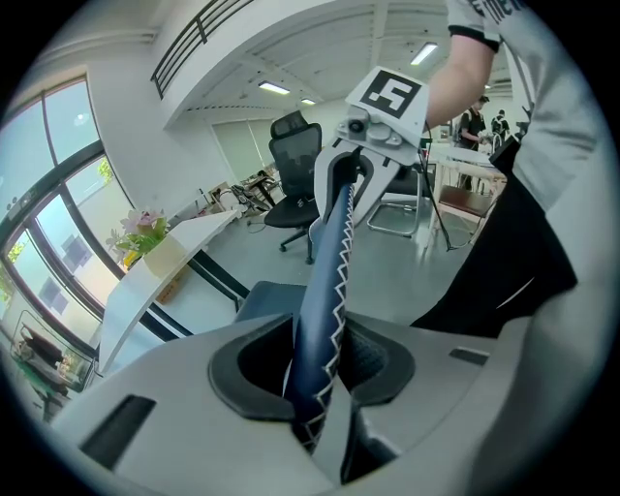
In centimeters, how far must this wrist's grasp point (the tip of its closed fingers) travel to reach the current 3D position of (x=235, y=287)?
74.8

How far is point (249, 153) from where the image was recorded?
3968 millimetres

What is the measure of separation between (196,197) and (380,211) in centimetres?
311.5

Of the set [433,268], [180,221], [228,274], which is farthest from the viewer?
[180,221]

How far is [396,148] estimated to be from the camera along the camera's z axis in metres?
0.13

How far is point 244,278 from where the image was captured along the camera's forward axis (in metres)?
1.38

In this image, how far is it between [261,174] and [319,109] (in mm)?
3327

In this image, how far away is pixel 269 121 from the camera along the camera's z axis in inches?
186.01

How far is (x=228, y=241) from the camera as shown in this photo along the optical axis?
6.950ft

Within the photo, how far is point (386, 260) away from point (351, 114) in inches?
43.93

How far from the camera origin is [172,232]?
70.5 centimetres

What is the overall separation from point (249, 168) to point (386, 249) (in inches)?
175.50

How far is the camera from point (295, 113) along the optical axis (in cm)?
95.2

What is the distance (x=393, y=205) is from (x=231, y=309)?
197.9cm

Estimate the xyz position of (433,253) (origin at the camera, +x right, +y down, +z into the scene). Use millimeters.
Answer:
(977, 76, 928)

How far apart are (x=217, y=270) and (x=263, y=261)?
2.866ft

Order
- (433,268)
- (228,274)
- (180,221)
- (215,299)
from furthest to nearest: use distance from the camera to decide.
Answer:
(180,221) > (215,299) > (433,268) > (228,274)

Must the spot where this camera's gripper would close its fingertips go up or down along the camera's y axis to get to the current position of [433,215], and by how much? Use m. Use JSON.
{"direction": "up", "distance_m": 0.243}

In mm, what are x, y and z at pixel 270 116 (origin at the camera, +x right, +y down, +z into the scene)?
(-1439, -4933, 4499)

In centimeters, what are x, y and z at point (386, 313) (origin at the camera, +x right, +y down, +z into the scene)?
(47.5, 42.5, 77.5)

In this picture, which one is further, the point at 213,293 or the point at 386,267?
the point at 213,293

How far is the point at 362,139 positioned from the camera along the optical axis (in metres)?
0.15

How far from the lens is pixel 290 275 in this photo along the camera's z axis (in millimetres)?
1236

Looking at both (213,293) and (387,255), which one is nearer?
(387,255)

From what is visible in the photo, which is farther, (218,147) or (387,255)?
(218,147)

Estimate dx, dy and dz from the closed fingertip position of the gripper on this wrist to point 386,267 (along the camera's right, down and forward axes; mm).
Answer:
(573, 127, 891)

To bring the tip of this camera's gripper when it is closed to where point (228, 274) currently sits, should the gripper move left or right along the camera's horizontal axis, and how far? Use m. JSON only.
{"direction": "left", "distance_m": 0.412}
